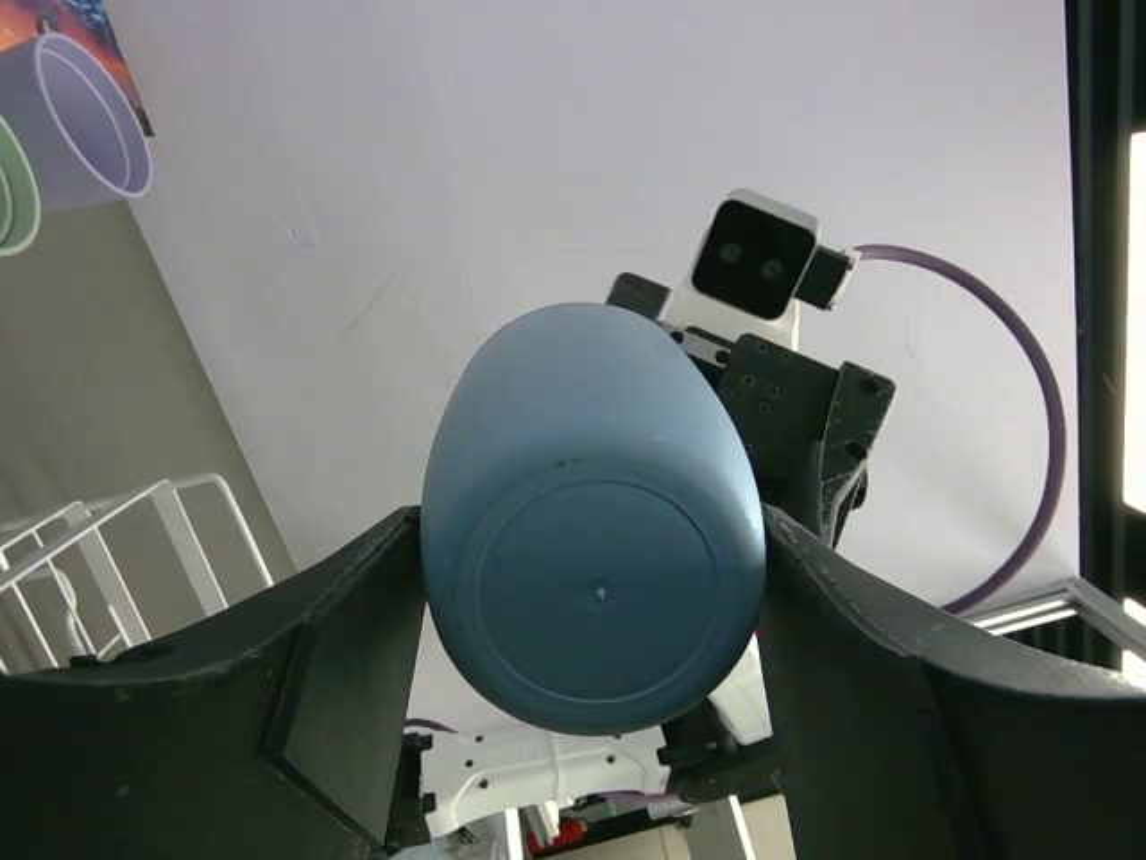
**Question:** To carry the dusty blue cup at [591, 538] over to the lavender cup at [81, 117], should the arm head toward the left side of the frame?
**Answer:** yes

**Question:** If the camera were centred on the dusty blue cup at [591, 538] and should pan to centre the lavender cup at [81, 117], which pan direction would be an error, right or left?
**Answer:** right

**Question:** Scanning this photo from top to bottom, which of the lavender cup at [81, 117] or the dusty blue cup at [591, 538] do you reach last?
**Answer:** the dusty blue cup

